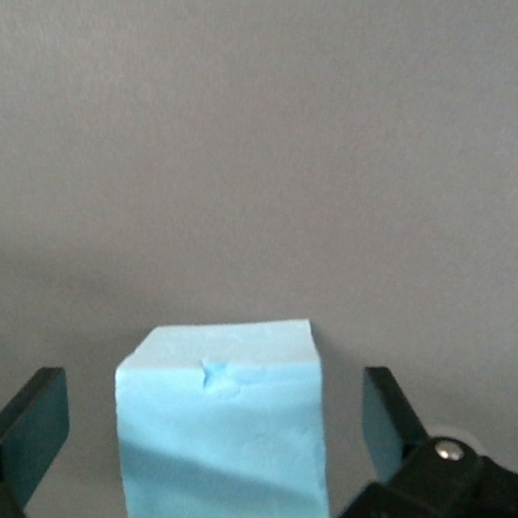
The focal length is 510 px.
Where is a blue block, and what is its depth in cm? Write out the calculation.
Pixel: (218, 401)
Endpoints: (117, 428), (321, 418)
Size in the image = √((321 - 117)² + (428 - 418)²) = 204 px
Physical size ≈ 5.9 cm
Distance from the camera = focal length · physical size / size in the image = 510 · 5.9 / 204 = 14.8 cm
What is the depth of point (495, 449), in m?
0.20
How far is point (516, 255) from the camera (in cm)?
19.8
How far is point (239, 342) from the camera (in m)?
0.17
